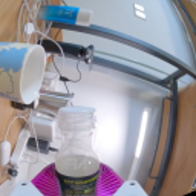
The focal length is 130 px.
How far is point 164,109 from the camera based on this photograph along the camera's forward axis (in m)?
0.530

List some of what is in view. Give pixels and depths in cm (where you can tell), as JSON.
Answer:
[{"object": "blue-and-white mug", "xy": [9, 69], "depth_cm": 12.0}, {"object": "capless water bottle", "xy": [78, 178]}, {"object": "clear water bottle", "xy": [77, 167]}]

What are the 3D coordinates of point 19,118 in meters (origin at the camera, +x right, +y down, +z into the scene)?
(-0.213, 0.054, 0.315)

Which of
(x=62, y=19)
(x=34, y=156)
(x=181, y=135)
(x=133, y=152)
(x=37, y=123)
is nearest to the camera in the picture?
(x=62, y=19)

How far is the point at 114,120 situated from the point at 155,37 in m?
0.569

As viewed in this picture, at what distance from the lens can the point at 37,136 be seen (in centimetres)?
35.9

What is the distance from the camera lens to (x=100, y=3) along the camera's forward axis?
0.688 m

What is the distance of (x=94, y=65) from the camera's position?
55.3cm

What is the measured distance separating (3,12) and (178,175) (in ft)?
1.940

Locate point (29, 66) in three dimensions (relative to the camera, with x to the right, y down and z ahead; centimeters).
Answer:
(-10.7, -5.3, 19.1)

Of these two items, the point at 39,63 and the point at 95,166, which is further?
the point at 39,63

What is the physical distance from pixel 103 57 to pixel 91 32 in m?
0.208

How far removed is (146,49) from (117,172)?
455mm

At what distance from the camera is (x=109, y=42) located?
2.042 feet

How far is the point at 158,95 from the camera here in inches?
23.43

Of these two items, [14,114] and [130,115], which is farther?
[130,115]

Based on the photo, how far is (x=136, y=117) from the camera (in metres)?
0.543

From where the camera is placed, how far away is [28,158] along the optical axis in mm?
387
